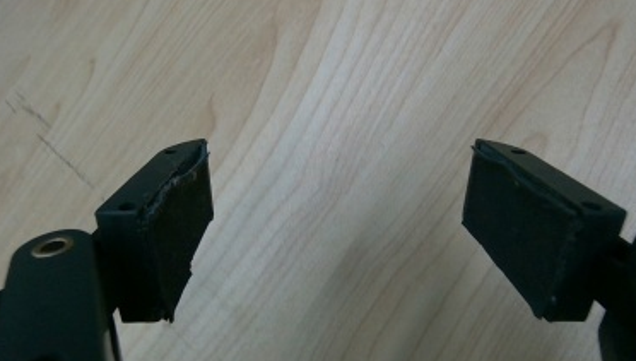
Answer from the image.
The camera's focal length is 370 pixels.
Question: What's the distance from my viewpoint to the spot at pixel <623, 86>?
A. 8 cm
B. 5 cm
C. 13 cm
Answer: C. 13 cm

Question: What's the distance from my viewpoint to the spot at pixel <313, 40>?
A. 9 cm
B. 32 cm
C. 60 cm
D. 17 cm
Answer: D. 17 cm

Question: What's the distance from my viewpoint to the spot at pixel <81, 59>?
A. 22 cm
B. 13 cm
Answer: A. 22 cm

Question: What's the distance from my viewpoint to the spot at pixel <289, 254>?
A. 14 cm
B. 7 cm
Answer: A. 14 cm

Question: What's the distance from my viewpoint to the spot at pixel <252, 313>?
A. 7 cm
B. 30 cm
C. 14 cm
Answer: C. 14 cm

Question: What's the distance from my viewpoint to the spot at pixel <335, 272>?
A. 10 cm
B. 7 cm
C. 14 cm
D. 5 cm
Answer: C. 14 cm

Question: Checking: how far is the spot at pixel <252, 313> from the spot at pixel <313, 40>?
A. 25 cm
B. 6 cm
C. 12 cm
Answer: C. 12 cm

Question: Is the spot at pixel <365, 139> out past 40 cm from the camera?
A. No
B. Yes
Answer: A. No

